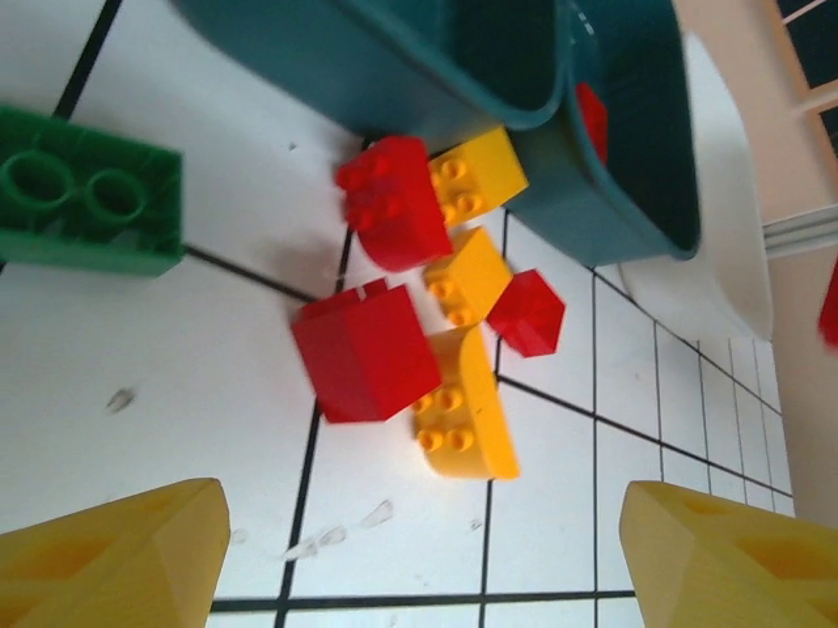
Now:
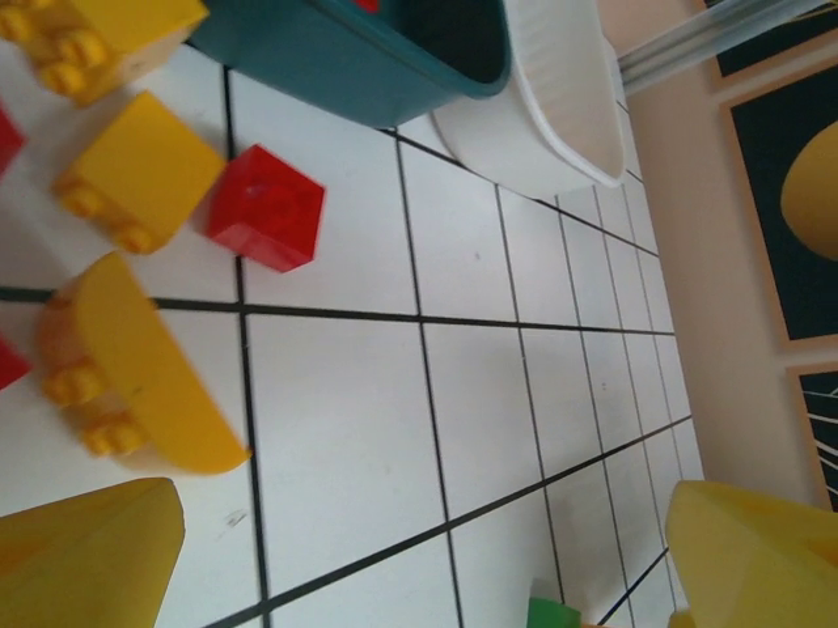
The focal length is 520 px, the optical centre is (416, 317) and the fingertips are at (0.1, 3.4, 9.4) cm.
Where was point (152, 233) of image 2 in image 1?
[473, 314]
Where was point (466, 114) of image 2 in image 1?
[655, 267]
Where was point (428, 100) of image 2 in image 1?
[635, 254]
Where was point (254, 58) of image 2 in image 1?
[535, 212]
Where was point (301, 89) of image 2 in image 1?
[549, 233]
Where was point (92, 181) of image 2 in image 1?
[453, 277]
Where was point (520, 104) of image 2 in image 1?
[702, 267]
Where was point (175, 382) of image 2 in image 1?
[493, 412]
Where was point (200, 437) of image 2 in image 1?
[500, 452]
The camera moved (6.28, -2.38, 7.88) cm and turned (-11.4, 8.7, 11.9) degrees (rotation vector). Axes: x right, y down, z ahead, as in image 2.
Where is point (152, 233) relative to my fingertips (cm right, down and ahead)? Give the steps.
Same point in image 1: (473, 314)
Lens distortion: small
Without the rotation = (473, 314) rotated by (11.4, -8.7, -11.9) degrees = (382, 206)
Disparity in x = 382 - 152 = 230 px
Pixels from centre = 382 - 416 = -34 px
Depth = (focal length · move right - pixels from centre · move ahead) / disparity = (520 · 6.28 - (-34) · 7.88) / 230 = (3265.6 - (-267.92)) / 230 = 3533.52 / 230 = 15.4 cm
Right of the camera = (x - centre x) · depth / focal length = (152 - 416) · 15.4 / 520 = -7.8 cm
Down from the camera = (y - centre y) · depth / focal length = (233 - 317) · 15.4 / 520 = -2.5 cm
Offset = (right, down, depth) - fingertips = (-7.8, -2.5, 15.4) - (0.1, 3.4, 9.4) = (-7.9, -5.9, 6.0) cm
Is that point where the fingertips would close? no
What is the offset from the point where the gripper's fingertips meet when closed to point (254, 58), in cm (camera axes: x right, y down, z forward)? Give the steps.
Same point in image 1: (535, 212)
Lens distortion: small
Without the rotation = (535, 212) rotated by (11.4, -8.7, -11.9) degrees = (423, 87)
Disparity in x = 423 - 254 = 169 px
Pixels from centre = 423 - 416 = 7 px
Depth = (focal length · move right - pixels from centre · move ahead) / disparity = (520 · 6.28 - 7 · 7.88) / 169 = (3265.6 - 55.16) / 169 = 3210.44 / 169 = 19.0 cm
Right of the camera ≈ -6.0 cm
Down from the camera ≈ -9.6 cm
Offset = (right, down, depth) - fingertips = (-6.0, -9.6, 19.0) - (0.1, 3.4, 9.4) = (-6.1, -13.0, 9.6) cm
Is that point where the fingertips would close? no
